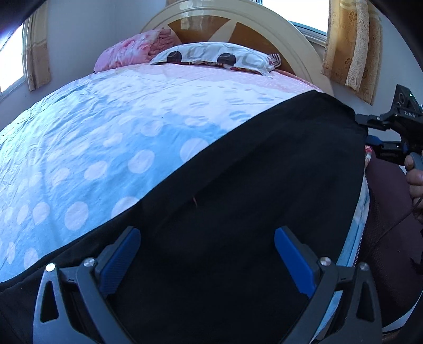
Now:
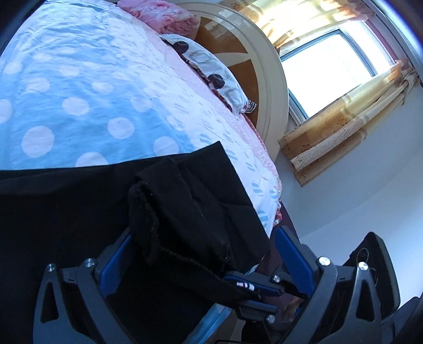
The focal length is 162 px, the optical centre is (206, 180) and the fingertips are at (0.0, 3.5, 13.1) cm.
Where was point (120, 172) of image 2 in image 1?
[148, 203]
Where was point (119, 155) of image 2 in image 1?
[148, 186]
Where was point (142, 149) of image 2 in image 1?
[169, 168]
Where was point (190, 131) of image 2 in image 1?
[216, 117]
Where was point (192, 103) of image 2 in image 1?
[210, 92]
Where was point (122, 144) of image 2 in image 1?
[148, 175]
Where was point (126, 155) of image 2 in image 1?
[154, 182]
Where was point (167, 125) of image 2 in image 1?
[186, 128]
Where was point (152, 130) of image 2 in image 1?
[174, 143]
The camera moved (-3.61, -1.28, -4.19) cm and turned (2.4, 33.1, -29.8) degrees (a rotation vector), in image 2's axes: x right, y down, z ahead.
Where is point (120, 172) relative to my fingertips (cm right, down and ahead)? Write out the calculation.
Match in image 1: (148, 203)
Lens distortion: large, but it mostly cancels out here
With the camera's turn undone = (148, 203) rotated by (-2.4, -33.1, 29.8) degrees = (-12, 141)
Parallax in x = -12 - 120 = -132 px
Pixels from centre = -12 - 206 = -218 px
Depth = (focal length * move right - pixels from centre * move ahead) / parallax = (162 * (-3.61) - (-218) * (-4.19)) / (-132) = (-584.82 - 913.42) / (-132) = -1498.24 / (-132) = 11.4 cm
Right of the camera: about -6.7 cm
Down from the camera: about -0.7 cm
From the fingertips = (right, down, depth) - fingertips = (-6.7, -0.7, 11.4) - (0.0, 3.5, 13.1) = (-6.7, -4.2, -1.7) cm
Is that point where the fingertips would close? no
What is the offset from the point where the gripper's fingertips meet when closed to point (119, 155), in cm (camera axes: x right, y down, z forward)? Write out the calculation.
Match in image 1: (148, 186)
Lens distortion: large, but it mostly cancels out here
With the camera's turn undone = (148, 186) rotated by (-2.4, -33.1, 29.8) degrees = (6, 119)
Parallax in x = 6 - 119 = -113 px
Pixels from centre = 6 - 206 = -200 px
Depth = (focal length * move right - pixels from centre * move ahead) / parallax = (162 * (-3.61) - (-200) * (-4.19)) / (-113) = (-584.82 - 838) / (-113) = -1422.82 / (-113) = 12.6 cm
Right of the camera: about -7.6 cm
Down from the camera: about -2.3 cm
From the fingertips = (right, down, depth) - fingertips = (-7.6, -2.3, 12.6) - (0.0, 3.5, 13.1) = (-7.6, -5.8, -0.5) cm
Is that point where the fingertips would close? no
